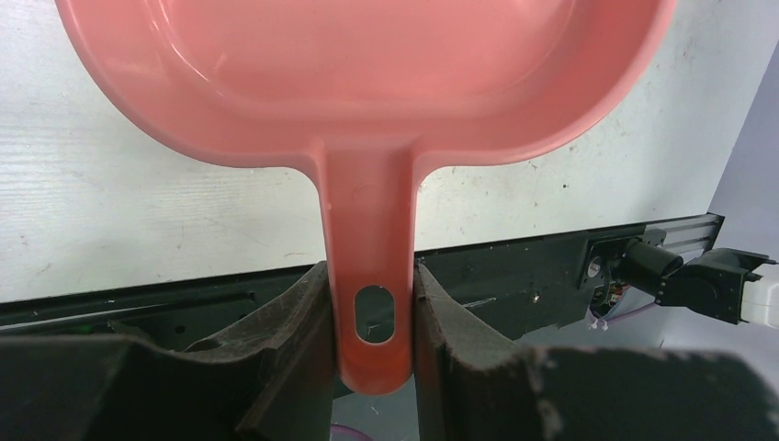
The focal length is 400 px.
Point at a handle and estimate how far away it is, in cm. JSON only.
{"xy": [366, 174], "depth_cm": 10.1}
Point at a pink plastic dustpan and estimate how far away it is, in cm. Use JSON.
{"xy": [364, 92], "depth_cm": 11.4}
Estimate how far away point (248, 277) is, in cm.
28.0
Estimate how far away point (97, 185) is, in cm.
21.4
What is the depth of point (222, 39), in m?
0.11
